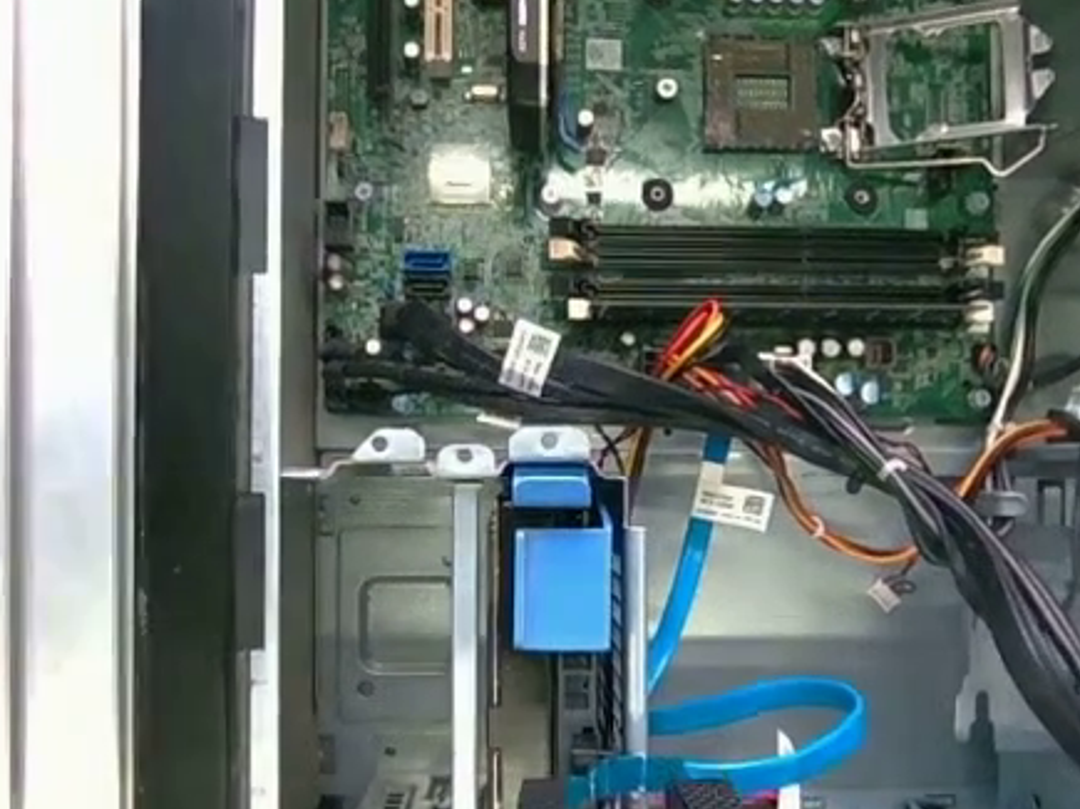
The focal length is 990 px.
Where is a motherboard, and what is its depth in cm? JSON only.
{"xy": [599, 90], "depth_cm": 35.6}
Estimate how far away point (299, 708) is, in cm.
32.5
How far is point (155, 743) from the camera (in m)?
0.192
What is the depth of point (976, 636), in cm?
31.3
